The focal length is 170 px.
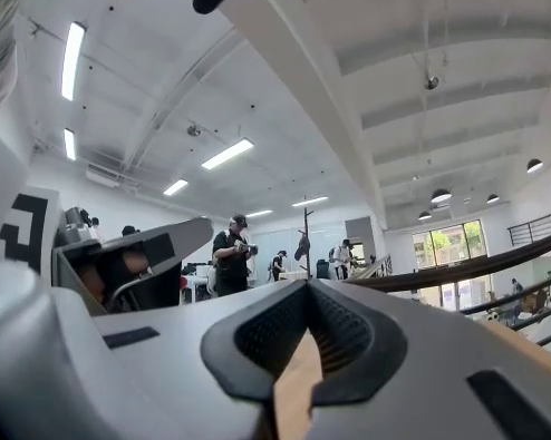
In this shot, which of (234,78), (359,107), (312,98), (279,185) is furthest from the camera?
(279,185)

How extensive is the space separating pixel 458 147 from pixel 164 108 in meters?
6.32

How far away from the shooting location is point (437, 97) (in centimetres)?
161.6

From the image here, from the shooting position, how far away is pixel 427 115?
2.01 metres

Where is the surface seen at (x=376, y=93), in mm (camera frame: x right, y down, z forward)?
(1570, -2055, 1936)

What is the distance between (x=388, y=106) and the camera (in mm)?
2133

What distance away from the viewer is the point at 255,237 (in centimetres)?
678.4

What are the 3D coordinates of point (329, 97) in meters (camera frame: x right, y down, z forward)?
(0.320, -0.781, 0.863)

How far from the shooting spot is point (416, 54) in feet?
3.34

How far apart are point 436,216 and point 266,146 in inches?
225.07

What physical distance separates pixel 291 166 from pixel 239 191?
2378 millimetres

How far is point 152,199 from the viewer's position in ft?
16.22

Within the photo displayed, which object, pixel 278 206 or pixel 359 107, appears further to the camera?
pixel 278 206

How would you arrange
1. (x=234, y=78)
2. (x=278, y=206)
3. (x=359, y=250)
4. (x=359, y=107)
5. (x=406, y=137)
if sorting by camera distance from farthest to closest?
(x=278, y=206) > (x=359, y=250) > (x=406, y=137) > (x=359, y=107) > (x=234, y=78)

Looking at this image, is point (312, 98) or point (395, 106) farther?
point (395, 106)

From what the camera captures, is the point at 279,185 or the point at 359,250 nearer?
the point at 359,250

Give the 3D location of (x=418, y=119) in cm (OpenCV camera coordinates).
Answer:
(275.8, -193.8, 218.6)

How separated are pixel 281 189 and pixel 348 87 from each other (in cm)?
412.6

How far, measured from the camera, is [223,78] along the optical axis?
194.8 cm

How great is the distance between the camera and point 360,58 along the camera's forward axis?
1407 millimetres

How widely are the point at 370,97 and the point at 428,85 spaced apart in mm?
1224

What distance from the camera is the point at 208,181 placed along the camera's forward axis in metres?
5.26

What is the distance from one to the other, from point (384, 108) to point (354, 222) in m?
3.52
